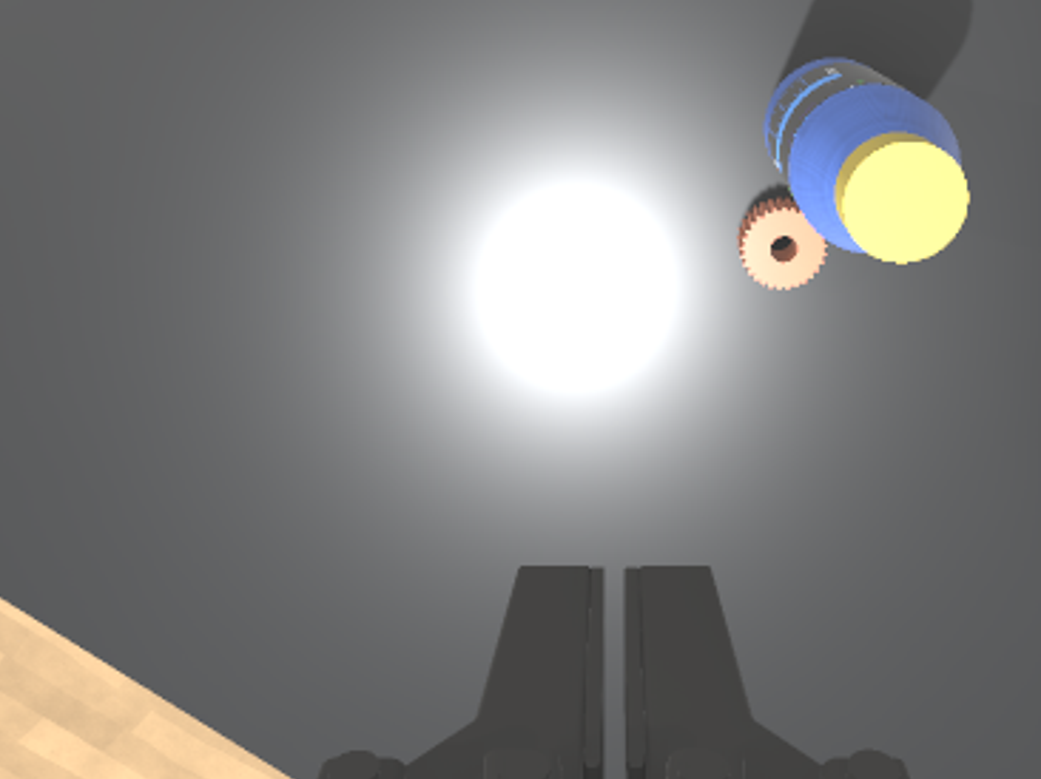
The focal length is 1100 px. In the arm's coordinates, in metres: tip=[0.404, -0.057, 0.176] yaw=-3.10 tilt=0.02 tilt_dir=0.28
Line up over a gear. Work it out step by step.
Gear: at (786, 260)
Spot straight below the gripper: (632, 190)
Error right in the picture ≈ 0.052 m
Error up in the picture ≈ -0.021 m
Picture right, in the arm's axes = (cos(yaw), sin(yaw)) = (cos(-3.10), sin(-3.10)) = (-0.999, -0.042)
Picture up, in the arm's axes = (-sin(yaw), cos(yaw)) = (0.042, -0.999)
Move = error right × picture right + error up × picture up = 0.052 × (-0.999, -0.042) + (-0.021) × (0.042, -0.999) = (-0.053, 0.019) m
New position = tip + move = (0.404, -0.057) + (-0.053, 0.019) = (0.351, -0.038) m
Length of the move = √((-0.053)² + 0.019²) = 0.056 m
Lined up to begin with (within 0.02 m)? 0.056 ≥ 0.02, so no
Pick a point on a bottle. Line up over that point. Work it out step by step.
Bottle: at (866, 160)
Spot straight below the gripper: (632, 190)
Error right in the picture ≈ 0.056 m
Error up in the picture ≈ 0.033 m
Picture right, in the arm's axes = (cos(yaw), sin(yaw)) = (cos(-3.10), sin(-3.10)) = (-0.999, -0.042)
Picture up, in the arm's axes = (-sin(yaw), cos(yaw)) = (0.042, -0.999)
Move = error right × picture right + error up × picture up = 0.056 × (-0.999, -0.042) + 0.033 × (0.042, -0.999) = (-0.055, -0.035) m
New position = tip + move = (0.404, -0.057) + (-0.055, -0.035) = (0.349, -0.092) m
Length of the move = √((-0.055)² + (-0.035)²) = 0.065 m
Lined up to begin with (within 0.02 m)? 0.065 ≥ 0.02, so no
